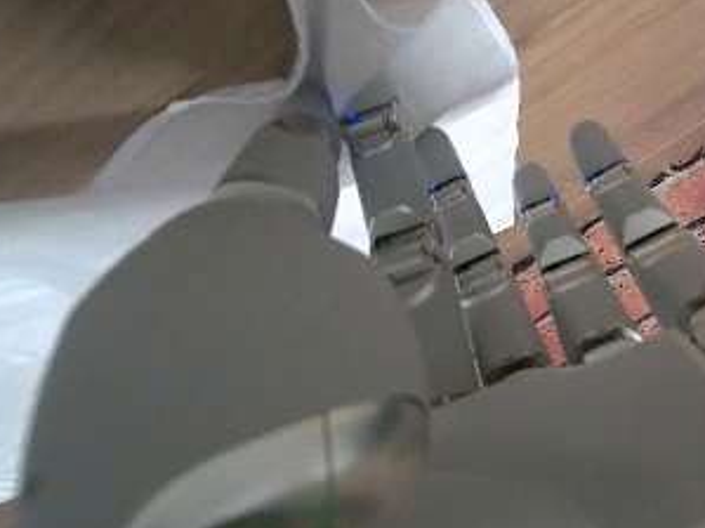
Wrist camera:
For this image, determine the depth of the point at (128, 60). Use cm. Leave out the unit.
12.9
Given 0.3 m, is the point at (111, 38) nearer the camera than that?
Yes.
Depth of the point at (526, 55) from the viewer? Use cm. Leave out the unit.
20.2
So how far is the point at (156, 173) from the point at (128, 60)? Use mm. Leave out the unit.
37
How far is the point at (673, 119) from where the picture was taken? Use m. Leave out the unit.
0.414
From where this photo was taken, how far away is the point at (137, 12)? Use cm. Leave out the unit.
12.0
